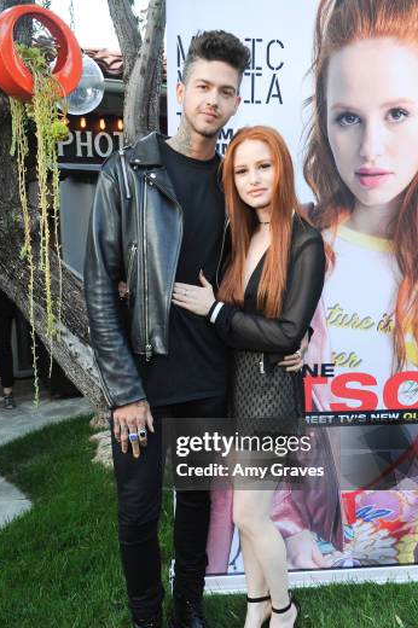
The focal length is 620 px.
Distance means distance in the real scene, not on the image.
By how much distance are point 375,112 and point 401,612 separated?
6.48 ft

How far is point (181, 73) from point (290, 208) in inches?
26.4

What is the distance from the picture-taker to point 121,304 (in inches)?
76.7

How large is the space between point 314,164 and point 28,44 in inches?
62.7

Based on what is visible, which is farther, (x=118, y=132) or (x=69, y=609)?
(x=118, y=132)

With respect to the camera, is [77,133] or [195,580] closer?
[195,580]

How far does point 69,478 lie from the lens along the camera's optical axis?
12.9 ft

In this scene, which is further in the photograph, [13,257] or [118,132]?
[118,132]

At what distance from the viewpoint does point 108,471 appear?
13.3 feet

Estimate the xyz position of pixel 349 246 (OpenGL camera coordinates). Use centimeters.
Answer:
(55, 26, -243)

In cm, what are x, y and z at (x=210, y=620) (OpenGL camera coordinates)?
(1, -122, -242)

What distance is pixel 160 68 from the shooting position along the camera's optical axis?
12.3 ft

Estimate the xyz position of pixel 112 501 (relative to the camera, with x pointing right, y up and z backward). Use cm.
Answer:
(-56, -109, -358)

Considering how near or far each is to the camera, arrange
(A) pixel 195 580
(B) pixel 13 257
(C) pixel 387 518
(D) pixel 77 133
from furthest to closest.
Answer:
(D) pixel 77 133, (B) pixel 13 257, (C) pixel 387 518, (A) pixel 195 580

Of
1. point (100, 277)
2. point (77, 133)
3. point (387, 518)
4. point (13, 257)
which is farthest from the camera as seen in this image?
point (77, 133)

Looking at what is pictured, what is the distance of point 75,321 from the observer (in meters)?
3.83

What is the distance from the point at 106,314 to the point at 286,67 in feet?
3.77

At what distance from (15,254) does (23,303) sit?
1.05 ft

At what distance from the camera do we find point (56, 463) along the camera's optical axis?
171 inches

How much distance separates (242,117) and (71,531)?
2.23m

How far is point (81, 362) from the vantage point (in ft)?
12.6

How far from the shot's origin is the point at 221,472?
2.27 metres

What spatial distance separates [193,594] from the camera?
2.25 meters
